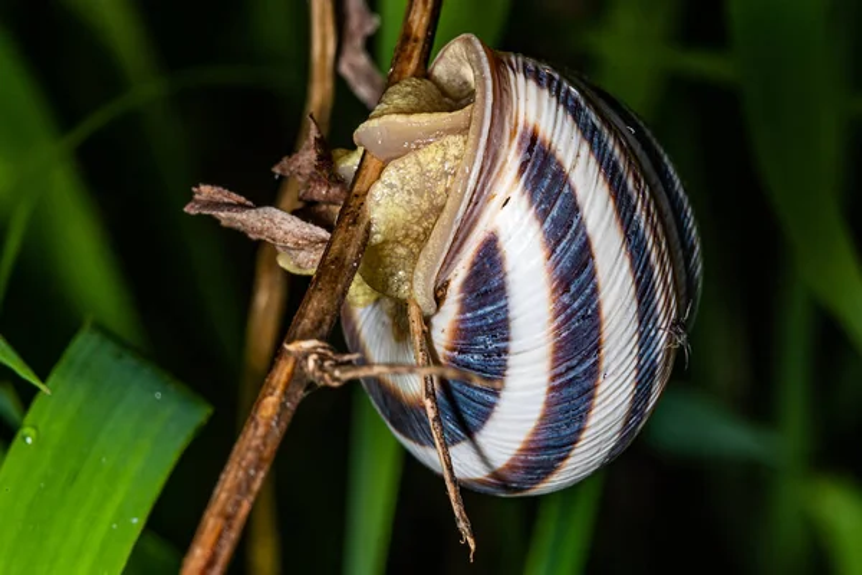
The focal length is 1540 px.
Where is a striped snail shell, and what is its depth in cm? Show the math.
Pixel: (523, 268)
Opposite edges: (493, 52), (549, 488)
Size in pixels = √((549 - 493)² + (488 - 52)²) = 440 px
Physical size ≈ 2.0 cm
Depth = focal length · physical size / size in pixels = 1540 · 2.0 / 440 = 7.0 cm
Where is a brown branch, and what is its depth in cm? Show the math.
Pixel: (436, 420)
Opposite edges: (410, 302), (470, 558)
Size in pixels = √((470 - 410)² + (558 - 302)²) = 263 px
Physical size ≈ 1.2 cm
Depth = focal length · physical size / size in pixels = 1540 · 1.2 / 263 = 7.0 cm
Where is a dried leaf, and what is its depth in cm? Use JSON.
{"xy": [263, 224], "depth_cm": 7.2}
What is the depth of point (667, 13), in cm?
10.7
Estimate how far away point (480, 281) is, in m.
0.070
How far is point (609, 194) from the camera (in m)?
0.069
